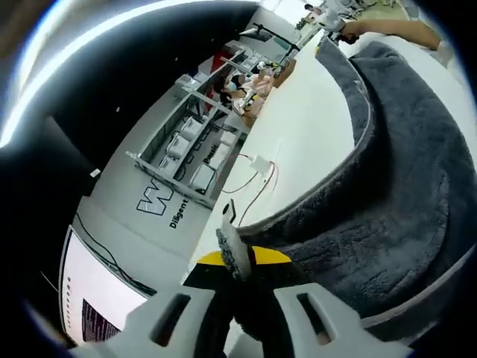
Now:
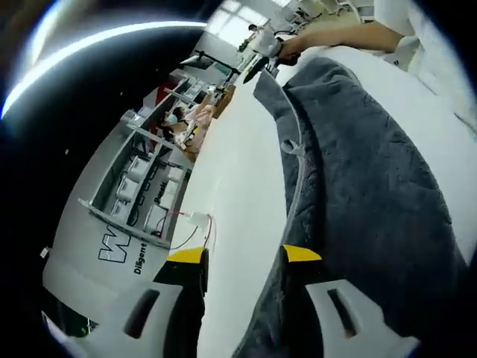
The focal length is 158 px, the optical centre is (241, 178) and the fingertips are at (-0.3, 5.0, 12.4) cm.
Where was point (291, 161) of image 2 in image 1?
[357, 112]
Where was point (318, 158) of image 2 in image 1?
[379, 109]
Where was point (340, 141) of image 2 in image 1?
[395, 100]
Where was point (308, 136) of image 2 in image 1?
[371, 94]
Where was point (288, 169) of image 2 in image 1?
[355, 118]
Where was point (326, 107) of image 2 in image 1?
[384, 76]
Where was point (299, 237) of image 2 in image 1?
[364, 155]
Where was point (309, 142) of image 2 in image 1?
[372, 98]
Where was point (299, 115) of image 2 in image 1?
[362, 78]
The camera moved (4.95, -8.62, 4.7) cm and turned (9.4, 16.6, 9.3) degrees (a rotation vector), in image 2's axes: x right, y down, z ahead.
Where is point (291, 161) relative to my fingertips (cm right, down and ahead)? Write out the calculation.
Same point in image 1: (357, 112)
Lens distortion: too large to triangulate
Depth by eye ~ 23.7 cm
Right of the camera ~ 7.7 cm
Down from the camera ~ -2.7 cm
From the fingertips = (right, down, depth) - fingertips = (7.7, -2.7, 23.7) - (-0.3, 5.0, 12.4) = (8.0, -7.7, 11.3) cm
Is that point where the fingertips would close? no
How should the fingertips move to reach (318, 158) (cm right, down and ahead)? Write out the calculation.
Same point in image 1: (379, 109)
Lens distortion: too large to triangulate
Depth by eye ~ 20.0 cm
Right of the camera ~ 10.7 cm
Down from the camera ~ -2.8 cm
From the fingertips = (right, down, depth) - fingertips = (10.7, -2.8, 20.0) - (-0.3, 5.0, 12.4) = (11.0, -7.8, 7.6) cm
Is that point where the fingertips would close? no
